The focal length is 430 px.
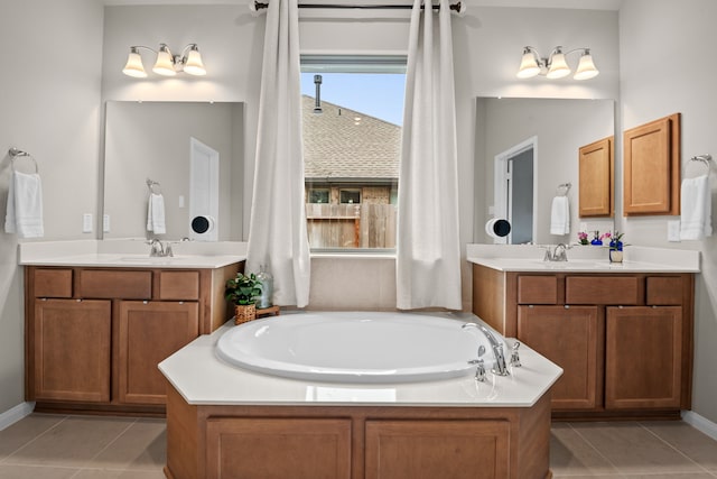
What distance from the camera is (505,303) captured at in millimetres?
2387

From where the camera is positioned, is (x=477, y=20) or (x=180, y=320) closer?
(x=180, y=320)

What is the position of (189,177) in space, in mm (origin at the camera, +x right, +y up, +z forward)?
(-1161, 424, 2965)

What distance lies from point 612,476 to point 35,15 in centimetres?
380

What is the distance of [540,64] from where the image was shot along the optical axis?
2.97 metres

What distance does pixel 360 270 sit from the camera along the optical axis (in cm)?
295

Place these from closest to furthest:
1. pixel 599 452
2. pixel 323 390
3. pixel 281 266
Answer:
1. pixel 323 390
2. pixel 599 452
3. pixel 281 266

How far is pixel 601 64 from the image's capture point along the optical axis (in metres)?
3.05

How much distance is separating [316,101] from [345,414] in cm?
223

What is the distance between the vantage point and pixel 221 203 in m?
2.98

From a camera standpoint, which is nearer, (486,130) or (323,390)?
(323,390)

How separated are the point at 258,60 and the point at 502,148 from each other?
180 cm

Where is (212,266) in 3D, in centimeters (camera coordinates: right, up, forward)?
(-80, -15, 235)

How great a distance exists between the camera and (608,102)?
304cm

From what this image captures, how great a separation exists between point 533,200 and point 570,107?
2.37ft

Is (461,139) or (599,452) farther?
(461,139)

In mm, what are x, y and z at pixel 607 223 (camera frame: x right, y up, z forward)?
(1748, 110, 3020)

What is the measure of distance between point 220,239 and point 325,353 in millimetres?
1124

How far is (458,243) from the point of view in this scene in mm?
2781

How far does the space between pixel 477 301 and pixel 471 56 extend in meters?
1.68

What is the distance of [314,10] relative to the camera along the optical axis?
2943mm

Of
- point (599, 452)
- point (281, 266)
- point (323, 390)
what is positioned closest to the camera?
point (323, 390)

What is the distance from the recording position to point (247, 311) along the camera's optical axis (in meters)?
2.58
